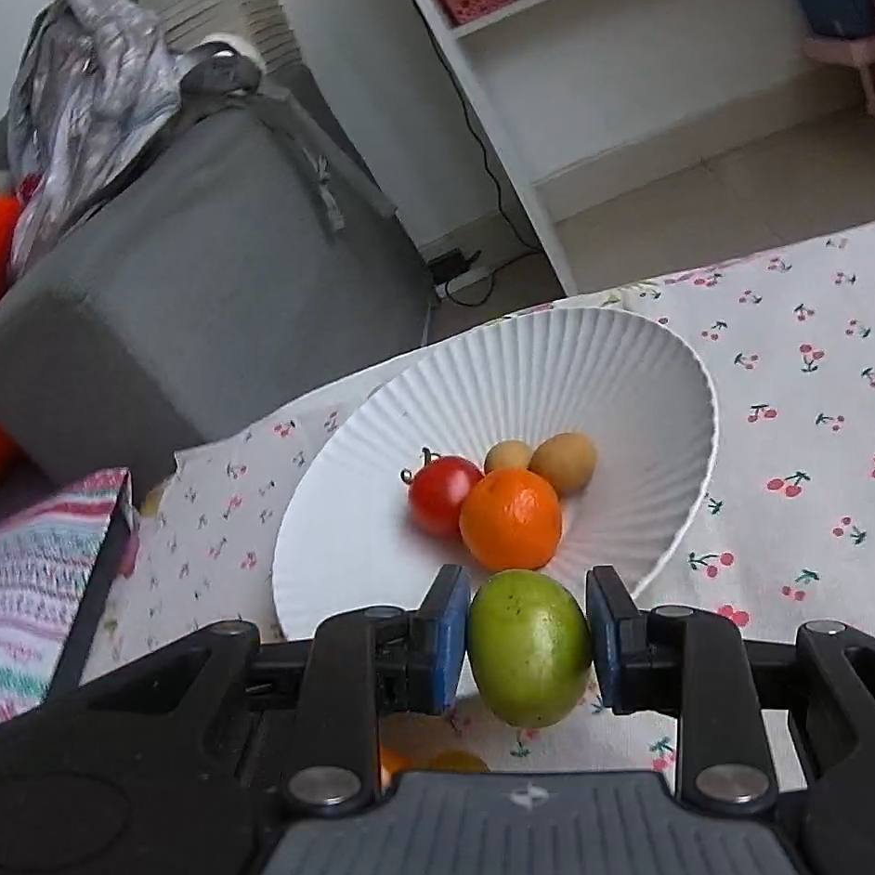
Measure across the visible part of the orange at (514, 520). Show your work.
Physical size ≈ 4.2 cm
Opposite edges: (460, 520), (561, 520)
Apparent size = 561 - 460 = 101 px
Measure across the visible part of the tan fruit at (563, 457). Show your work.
Physical size ≈ 2.6 cm
Opposite edges: (545, 441), (590, 480)
Apparent size = sqrt((590 - 545)^2 + (480 - 441)^2) = 60 px
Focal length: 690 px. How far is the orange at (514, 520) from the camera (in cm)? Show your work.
Depth = focal length * physical size / apparent size = 690 * 4.2 / 101 = 28.7 cm
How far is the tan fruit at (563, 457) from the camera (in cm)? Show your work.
Depth = focal length * physical size / apparent size = 690 * 2.6 / 60 = 29.9 cm
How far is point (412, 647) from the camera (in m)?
0.10
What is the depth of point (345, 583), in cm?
30.2
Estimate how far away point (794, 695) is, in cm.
8.8
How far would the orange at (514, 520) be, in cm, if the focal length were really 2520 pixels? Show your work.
Depth = focal length * physical size / apparent size = 2520 * 4.2 / 101 = 104.8 cm
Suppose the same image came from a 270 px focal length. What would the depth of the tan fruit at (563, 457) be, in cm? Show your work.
Depth = focal length * physical size / apparent size = 270 * 2.6 / 60 = 11.7 cm
